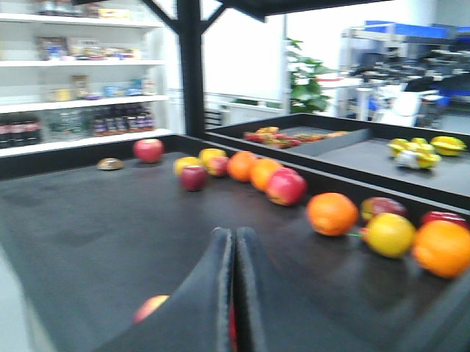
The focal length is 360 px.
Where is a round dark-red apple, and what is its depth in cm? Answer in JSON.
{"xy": [149, 149], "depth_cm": 127.6}
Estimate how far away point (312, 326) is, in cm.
6.7
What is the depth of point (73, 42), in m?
2.877
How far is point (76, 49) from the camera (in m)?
2.894
